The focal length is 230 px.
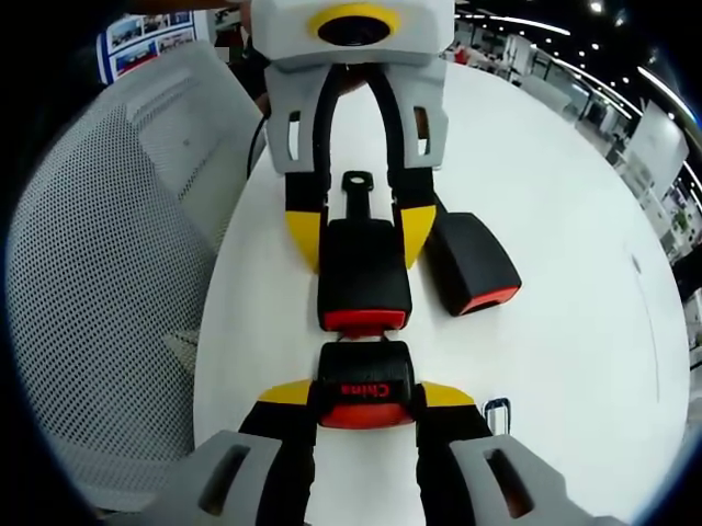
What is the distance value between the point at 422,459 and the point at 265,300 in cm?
13.6

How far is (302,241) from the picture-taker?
144mm

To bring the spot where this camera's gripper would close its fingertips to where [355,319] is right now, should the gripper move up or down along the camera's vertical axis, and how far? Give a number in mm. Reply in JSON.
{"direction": "up", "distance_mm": 35}

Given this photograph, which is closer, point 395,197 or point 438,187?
point 395,197

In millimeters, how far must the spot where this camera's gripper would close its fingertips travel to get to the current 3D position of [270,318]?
73

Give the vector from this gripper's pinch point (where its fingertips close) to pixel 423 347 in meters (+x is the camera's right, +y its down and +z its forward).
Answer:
(0.038, -0.012, 0.015)

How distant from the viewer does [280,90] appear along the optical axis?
0.090 m

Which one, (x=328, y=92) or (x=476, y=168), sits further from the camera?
(x=476, y=168)

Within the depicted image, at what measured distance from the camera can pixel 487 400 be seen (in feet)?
0.398

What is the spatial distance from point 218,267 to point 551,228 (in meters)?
0.348

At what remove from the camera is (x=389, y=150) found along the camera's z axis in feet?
0.402

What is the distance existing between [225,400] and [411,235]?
16.4 centimetres

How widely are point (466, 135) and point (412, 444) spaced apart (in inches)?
15.56

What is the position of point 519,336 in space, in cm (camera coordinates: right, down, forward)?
(12.4, 5.1, 14.3)

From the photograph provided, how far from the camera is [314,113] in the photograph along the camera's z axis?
100 mm

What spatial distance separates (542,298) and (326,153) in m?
0.208

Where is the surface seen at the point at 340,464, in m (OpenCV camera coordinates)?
(-0.010, 0.115, 0.103)

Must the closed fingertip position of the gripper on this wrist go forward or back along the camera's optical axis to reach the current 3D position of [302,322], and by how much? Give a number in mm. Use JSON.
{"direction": "forward", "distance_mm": 22}

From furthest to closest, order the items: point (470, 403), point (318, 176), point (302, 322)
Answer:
point (302, 322) > point (318, 176) > point (470, 403)

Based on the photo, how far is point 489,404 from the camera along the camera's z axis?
0.383 feet

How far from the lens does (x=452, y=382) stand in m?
0.129

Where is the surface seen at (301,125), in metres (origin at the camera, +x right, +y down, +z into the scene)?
(-0.030, -0.077, 0.104)

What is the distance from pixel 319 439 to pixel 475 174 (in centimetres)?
29.9

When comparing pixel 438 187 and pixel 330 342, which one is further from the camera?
pixel 438 187

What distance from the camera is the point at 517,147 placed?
0.302 metres

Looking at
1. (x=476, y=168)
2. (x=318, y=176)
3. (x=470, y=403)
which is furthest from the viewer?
(x=476, y=168)

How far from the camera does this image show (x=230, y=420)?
111 millimetres
